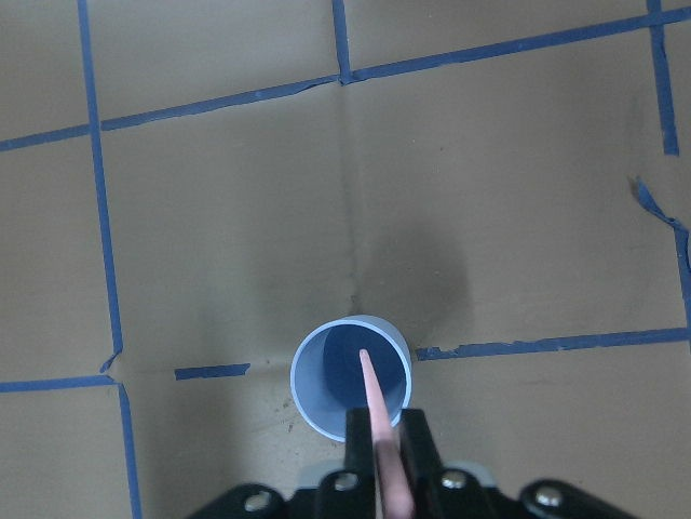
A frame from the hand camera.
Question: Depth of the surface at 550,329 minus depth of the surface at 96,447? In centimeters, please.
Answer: Approximately -8.5 cm.

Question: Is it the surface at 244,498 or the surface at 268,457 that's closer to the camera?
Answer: The surface at 244,498.

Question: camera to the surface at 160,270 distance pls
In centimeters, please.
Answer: Approximately 46.1 cm.

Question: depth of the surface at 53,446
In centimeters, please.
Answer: Approximately 48.7 cm.

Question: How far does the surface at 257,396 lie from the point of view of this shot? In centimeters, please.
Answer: Approximately 44.3 cm.

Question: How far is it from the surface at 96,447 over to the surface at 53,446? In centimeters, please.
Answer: Approximately 4.9 cm.

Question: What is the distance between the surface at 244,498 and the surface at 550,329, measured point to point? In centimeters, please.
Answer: Approximately 33.6 cm.

